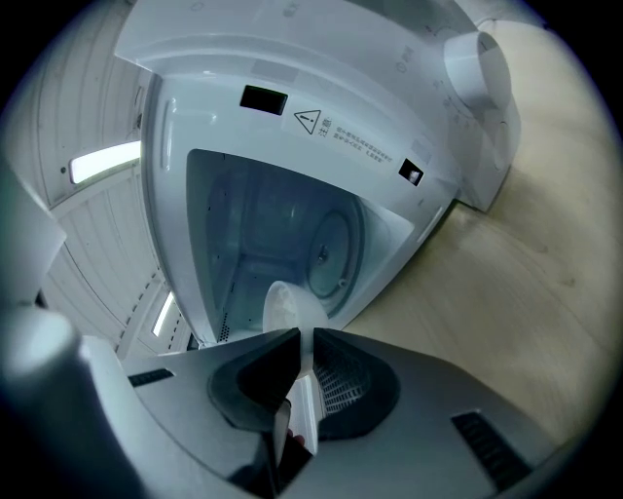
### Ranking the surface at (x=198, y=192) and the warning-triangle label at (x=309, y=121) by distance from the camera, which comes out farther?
surface at (x=198, y=192)

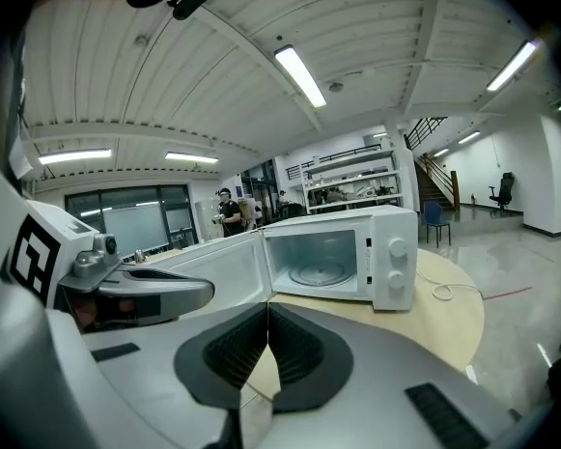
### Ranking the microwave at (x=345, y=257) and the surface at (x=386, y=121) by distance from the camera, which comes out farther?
surface at (x=386, y=121)

